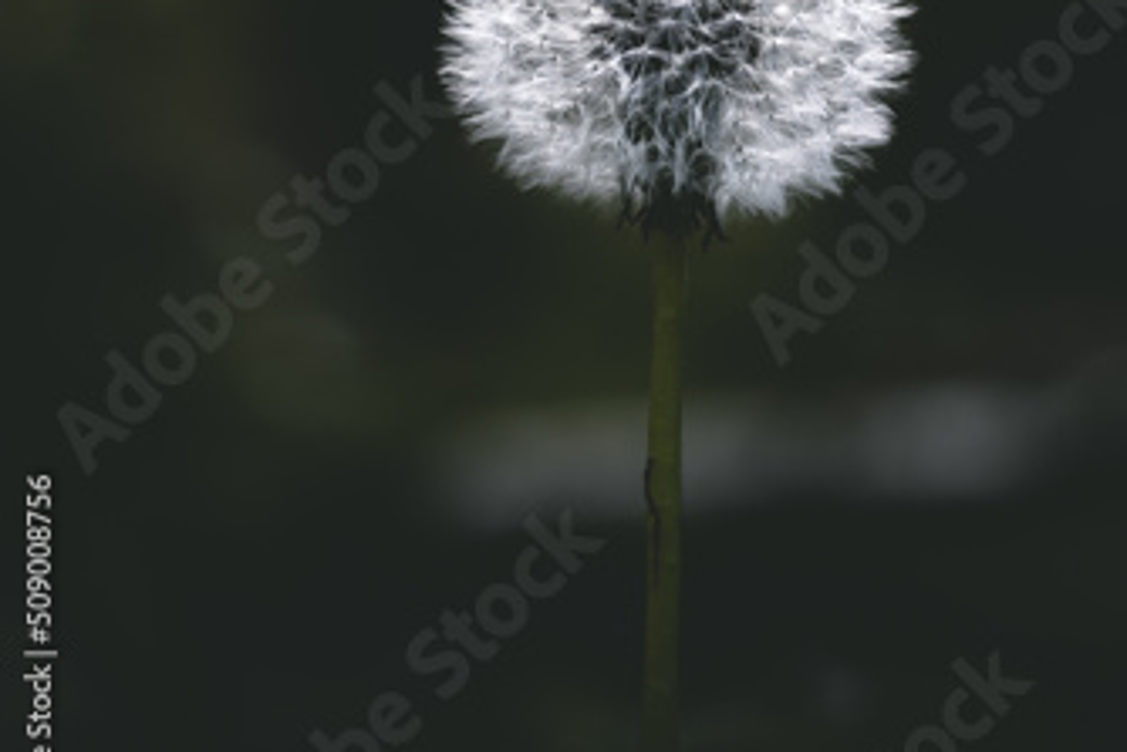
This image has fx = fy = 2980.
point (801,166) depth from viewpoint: 290 millimeters
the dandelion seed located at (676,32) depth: 283 millimeters
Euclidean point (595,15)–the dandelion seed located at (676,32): 8 millimeters
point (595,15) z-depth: 286 millimeters
